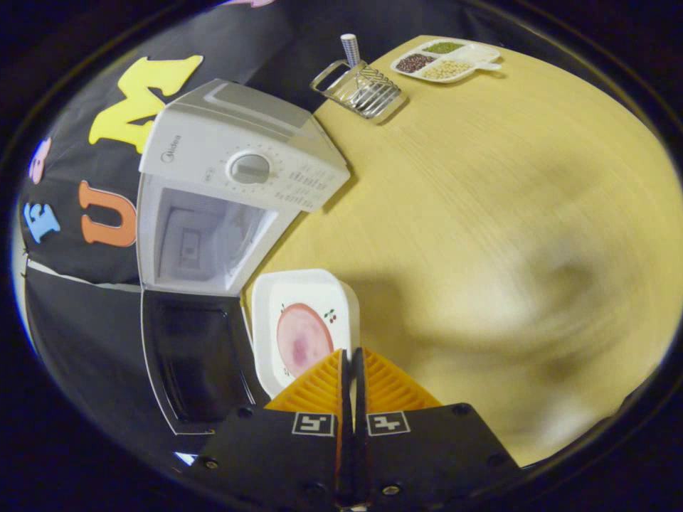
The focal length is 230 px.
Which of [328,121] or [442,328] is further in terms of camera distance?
[328,121]

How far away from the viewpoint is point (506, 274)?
139mm

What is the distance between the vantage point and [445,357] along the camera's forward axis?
162 millimetres

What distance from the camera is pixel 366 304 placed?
0.236 m

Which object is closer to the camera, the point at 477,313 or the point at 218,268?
the point at 477,313

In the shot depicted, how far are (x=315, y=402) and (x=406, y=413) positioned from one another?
42 millimetres

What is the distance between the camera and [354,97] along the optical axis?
0.764 feet

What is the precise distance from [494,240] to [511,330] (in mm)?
81

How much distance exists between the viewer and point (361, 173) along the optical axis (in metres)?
0.271

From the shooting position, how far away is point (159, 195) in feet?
0.645

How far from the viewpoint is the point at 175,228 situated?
476mm

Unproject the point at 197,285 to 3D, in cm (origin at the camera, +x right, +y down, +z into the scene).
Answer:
(-31.7, 7.2, 42.4)

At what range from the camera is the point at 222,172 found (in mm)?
186

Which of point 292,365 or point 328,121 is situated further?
point 328,121

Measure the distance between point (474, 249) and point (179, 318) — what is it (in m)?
0.516

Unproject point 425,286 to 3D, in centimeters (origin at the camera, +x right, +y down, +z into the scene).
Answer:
(7.4, 3.1, 19.0)

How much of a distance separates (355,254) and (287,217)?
0.133 m

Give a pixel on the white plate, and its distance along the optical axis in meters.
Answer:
(267, 318), 0.251 meters
